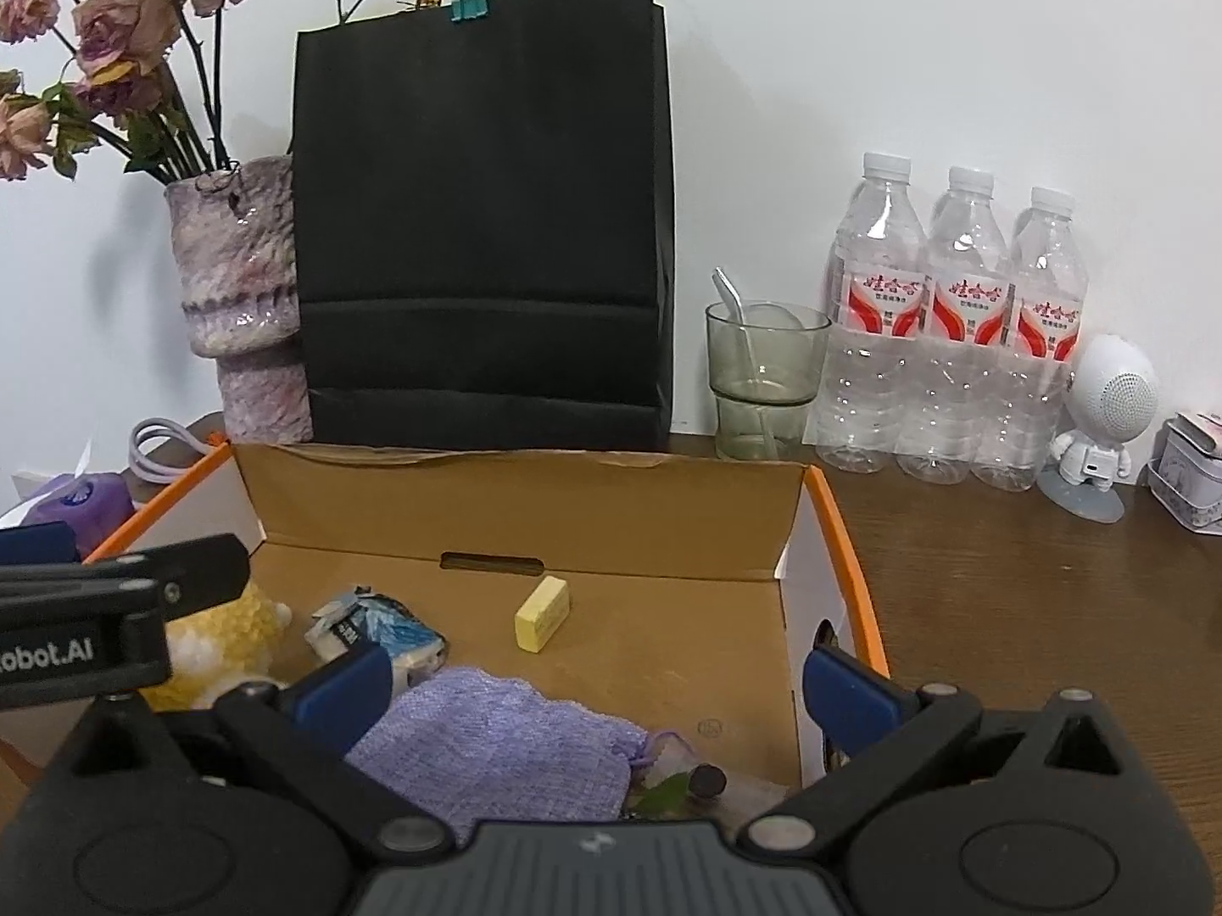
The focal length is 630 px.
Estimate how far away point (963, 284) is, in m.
0.345
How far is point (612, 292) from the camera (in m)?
0.344
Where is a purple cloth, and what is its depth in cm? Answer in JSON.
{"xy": [471, 747], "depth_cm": 20.8}
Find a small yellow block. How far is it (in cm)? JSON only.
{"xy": [543, 613], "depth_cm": 28.0}
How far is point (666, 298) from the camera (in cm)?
37.3
